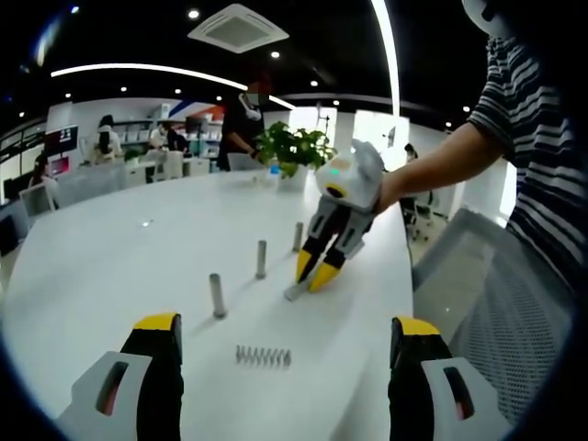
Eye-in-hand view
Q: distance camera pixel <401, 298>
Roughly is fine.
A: ~25 centimeters.
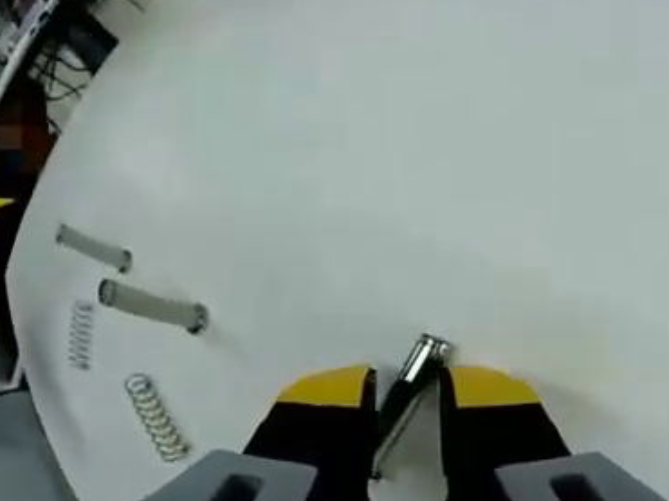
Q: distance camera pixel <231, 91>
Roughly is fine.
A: ~24 centimeters.
